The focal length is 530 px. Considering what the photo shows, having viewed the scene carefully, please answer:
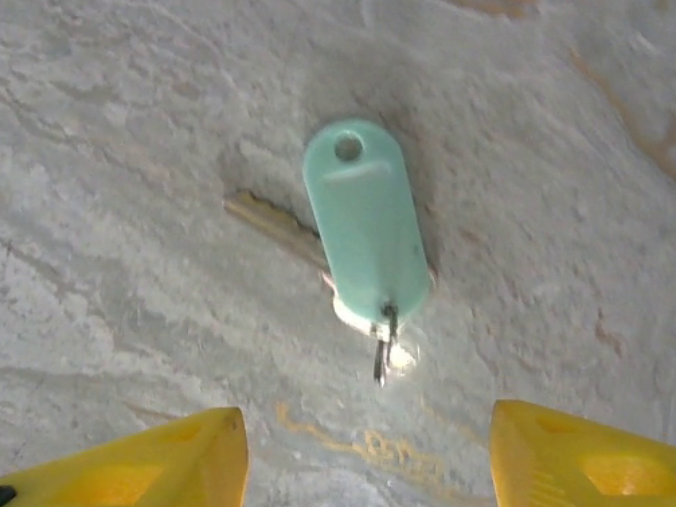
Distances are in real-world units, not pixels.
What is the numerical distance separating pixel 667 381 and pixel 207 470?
125 millimetres

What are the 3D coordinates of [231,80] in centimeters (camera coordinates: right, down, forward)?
(-2.2, -3.6, 10.8)

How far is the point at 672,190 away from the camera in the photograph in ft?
0.379

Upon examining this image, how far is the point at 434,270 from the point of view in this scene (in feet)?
0.414

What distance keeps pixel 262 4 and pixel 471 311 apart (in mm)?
85

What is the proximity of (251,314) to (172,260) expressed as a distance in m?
0.023

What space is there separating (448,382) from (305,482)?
5.4 centimetres

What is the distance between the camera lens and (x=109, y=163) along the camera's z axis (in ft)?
0.383

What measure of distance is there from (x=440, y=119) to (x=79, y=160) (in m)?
0.079

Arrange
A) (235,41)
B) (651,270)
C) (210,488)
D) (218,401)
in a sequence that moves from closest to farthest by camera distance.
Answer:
(210,488) → (235,41) → (651,270) → (218,401)

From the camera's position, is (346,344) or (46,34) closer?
(46,34)

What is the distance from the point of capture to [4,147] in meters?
0.116

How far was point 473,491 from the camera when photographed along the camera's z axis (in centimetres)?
15.9

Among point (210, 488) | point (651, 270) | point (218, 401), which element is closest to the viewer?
point (210, 488)

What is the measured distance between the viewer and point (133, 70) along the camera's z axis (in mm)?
108

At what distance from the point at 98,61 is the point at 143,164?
0.023 m

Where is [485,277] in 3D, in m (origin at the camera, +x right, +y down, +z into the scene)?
(0.036, 0.006, 0.127)

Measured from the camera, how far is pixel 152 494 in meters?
0.066

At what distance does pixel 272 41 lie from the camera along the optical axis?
0.104 meters

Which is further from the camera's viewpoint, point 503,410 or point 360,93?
point 360,93

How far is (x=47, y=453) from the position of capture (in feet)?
0.509

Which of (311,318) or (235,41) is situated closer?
(235,41)

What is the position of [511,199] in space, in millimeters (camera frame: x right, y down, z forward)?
(40, -12, 118)
